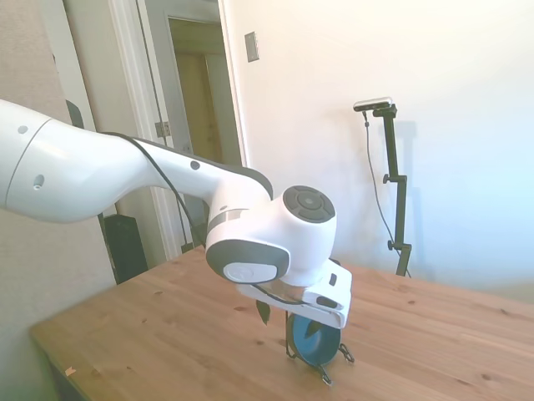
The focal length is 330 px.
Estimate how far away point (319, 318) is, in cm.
54.9
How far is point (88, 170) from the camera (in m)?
0.338
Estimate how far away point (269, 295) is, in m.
0.561
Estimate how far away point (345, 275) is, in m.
0.515
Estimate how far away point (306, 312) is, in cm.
55.3
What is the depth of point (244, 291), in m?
0.583
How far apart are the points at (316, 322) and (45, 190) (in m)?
0.457
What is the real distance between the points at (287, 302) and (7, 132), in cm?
44.1
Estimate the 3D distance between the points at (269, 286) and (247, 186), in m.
0.179
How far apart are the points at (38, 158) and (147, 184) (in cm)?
15.1
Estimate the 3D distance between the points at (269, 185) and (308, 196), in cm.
11.3
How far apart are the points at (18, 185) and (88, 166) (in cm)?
6.3
